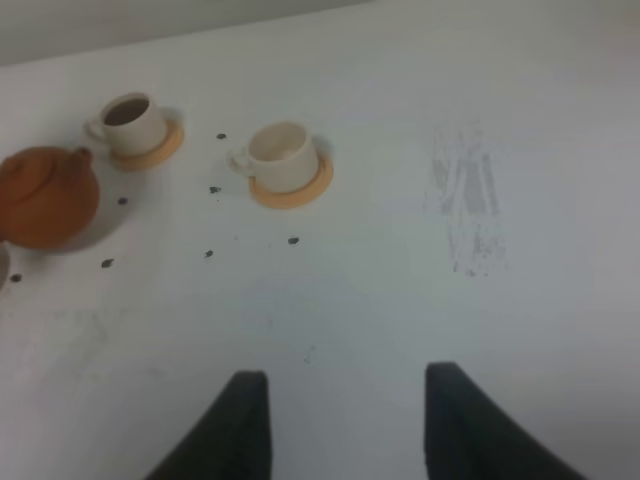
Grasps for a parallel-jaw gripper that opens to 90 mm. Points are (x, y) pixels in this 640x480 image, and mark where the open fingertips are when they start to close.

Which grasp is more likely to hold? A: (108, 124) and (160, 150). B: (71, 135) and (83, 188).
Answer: A

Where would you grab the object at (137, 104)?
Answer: [[86, 149], [170, 114]]

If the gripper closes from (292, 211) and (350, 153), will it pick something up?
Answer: No

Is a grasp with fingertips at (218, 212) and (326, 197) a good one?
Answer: No

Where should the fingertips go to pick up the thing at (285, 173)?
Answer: [[234, 184], [324, 144]]

